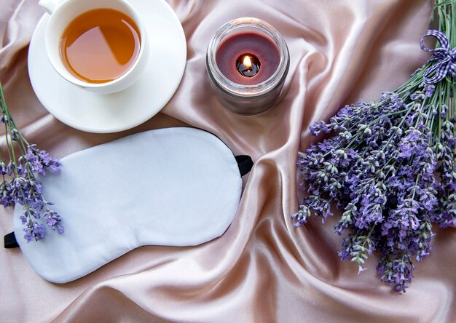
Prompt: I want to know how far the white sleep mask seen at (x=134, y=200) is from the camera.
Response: 58.4cm

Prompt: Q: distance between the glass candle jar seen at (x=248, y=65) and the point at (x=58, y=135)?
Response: 17.6cm

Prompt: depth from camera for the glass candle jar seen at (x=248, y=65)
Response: 56.1cm

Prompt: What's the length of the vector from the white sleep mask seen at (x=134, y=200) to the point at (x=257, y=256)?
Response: 11.6cm

